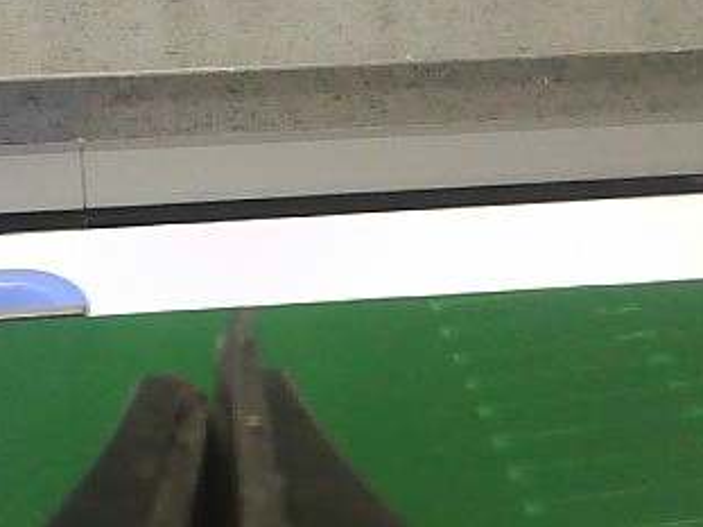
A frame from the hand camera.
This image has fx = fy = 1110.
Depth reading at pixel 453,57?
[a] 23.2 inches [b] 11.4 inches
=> [a]
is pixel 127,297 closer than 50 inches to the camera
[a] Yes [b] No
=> [a]
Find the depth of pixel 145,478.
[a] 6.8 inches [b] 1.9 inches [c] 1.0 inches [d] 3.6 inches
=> [d]
